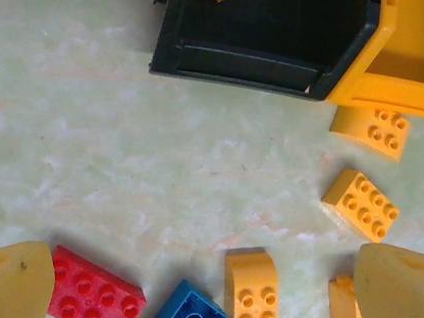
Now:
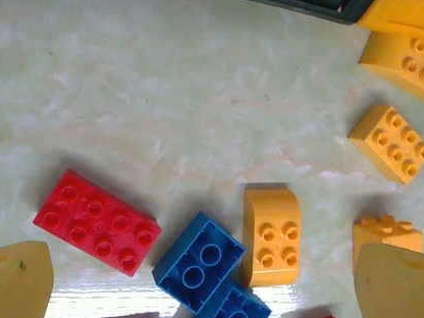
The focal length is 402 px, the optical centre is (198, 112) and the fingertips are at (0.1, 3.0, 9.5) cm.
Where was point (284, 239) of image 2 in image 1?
[263, 304]
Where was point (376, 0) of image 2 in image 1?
[340, 82]
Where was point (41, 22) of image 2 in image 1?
[32, 110]
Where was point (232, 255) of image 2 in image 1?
out of view
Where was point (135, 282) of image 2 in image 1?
out of view
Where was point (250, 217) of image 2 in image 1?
[230, 283]
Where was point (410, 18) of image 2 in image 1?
[372, 95]
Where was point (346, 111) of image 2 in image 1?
[318, 176]
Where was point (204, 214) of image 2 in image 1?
[187, 282]
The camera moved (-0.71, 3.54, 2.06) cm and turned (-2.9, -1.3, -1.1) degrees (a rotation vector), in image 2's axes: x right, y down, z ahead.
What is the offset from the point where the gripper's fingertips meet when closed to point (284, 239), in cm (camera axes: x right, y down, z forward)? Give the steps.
In image 1: (263, 304)
Lens distortion: small
With the camera's turn undone = (263, 304) rotated by (2.9, 1.3, 1.1) degrees = (267, 282)
Disparity in y = 282 - 239 = 43 px
Pixels from centre = 282 - 112 = 170 px
Depth = (focal length * move down - pixels from centre * move ahead) / disparity = (402 * 3.54 - 170 * 2.06) / 43 = (1423.08 - 350.2) / 43 = 1072.88 / 43 = 25.0 cm
Right of the camera = (x - centre x) * depth / focal length = (284 - 198) * 25.0 / 402 = 5.3 cm
Down from the camera = (y - centre y) * depth / focal length = (239 - 112) * 25.0 / 402 = 7.9 cm
From the fingertips = (right, down, depth) - fingertips = (5.3, 7.9, 25.0) - (0.1, 3.0, 9.5) = (5.2, 4.9, 15.5) cm
If I closed now, would that point be between the fingertips? no
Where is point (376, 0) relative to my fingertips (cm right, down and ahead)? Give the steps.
In image 1: (340, 82)
Lens distortion: small
With the camera's turn undone = (340, 82) rotated by (2.9, 1.3, 1.1) degrees = (352, 64)
Disparity in y = 64 - 0 = 64 px
Pixels from centre = 64 - 112 = -48 px
Depth = (focal length * move down - pixels from centre * move ahead) / disparity = (402 * 3.54 - (-48) * 2.06) / 64 = (1423.08 - (-98.88)) / 64 = 1521.96 / 64 = 23.8 cm
Right of the camera = (x - centre x) * depth / focal length = (376 - 198) * 23.8 / 402 = 10.5 cm
Down from the camera = (y - centre y) * depth / focal length = (0 - 112) * 23.8 / 402 = -6.6 cm
From the fingertips = (right, down, depth) - fingertips = (10.5, -6.6, 23.8) - (0.1, 3.0, 9.5) = (10.4, -9.6, 14.3) cm
If I closed now, would that point be between the fingertips? no
